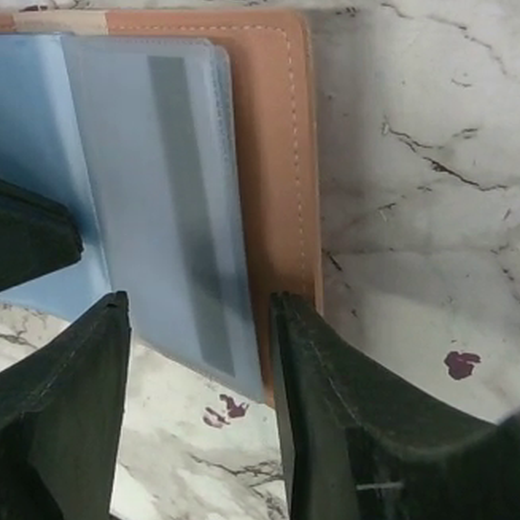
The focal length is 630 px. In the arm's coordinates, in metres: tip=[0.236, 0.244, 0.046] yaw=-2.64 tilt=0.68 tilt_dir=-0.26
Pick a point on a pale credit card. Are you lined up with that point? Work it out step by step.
Pale credit card: at (167, 191)
Where the gripper would land if it went straight down: (222, 292)
Error right in the picture ~ -0.016 m
Error up in the picture ~ 0.023 m
Picture right, in the arm's axes = (cos(yaw), sin(yaw)) = (cos(-2.64), sin(-2.64)) = (-0.877, -0.481)
Picture up, in the arm's axes = (-sin(yaw), cos(yaw)) = (0.481, -0.877)
Move = error right * picture right + error up * picture up = -0.016 * (-0.877, -0.481) + 0.023 * (0.481, -0.877) = (0.025, -0.012) m
New position = tip + move = (0.236, 0.244) + (0.025, -0.012) = (0.261, 0.232) m
Distance to move = sqrt(0.025**2 + (-0.012)**2) = 0.028 m
Lined up (within 0.02 m)? 0.028 >= 0.02, so no
